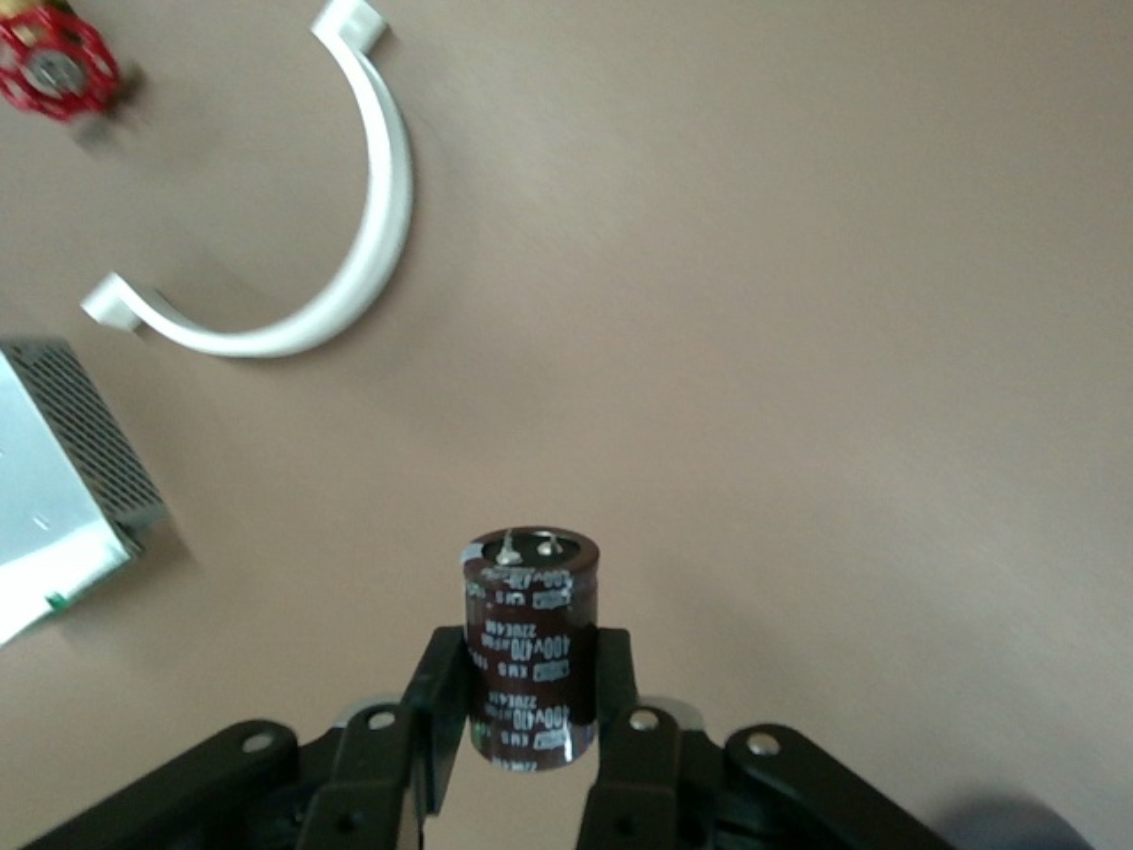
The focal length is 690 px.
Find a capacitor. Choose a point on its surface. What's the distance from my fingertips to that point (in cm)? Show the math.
Where the fingertips would meet: pixel (529, 691), depth ≈ 16.4 cm
Capacitor: pixel (526, 638), depth ≈ 14.2 cm
Ahead = object depth − fingertip depth = 14.2 − 16.4 = -2.2 cm
Right of the fingertips ≈ 0.1 cm
Down from the fingertips ≈ -2.0 cm
Straight-line distance = √(ahead² + right² + down²) = √((-2.2)² + 0.1² + (-2.0)²) = 3.0 cm
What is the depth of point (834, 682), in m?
0.312
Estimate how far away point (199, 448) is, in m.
0.352
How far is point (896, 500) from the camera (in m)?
0.299
